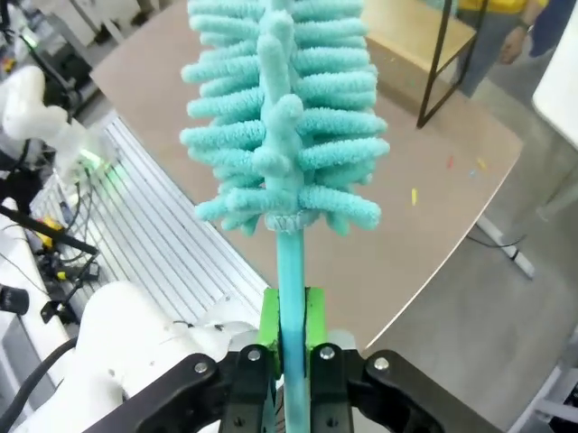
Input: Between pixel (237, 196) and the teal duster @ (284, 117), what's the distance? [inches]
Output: 1.1 inches
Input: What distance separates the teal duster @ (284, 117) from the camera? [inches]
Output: 3.5 inches
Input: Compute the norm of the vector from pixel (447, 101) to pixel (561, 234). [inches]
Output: 50.2 inches
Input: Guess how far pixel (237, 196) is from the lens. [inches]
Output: 3.9 inches
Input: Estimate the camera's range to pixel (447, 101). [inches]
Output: 25.3 inches
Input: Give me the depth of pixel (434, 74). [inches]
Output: 18.9 inches
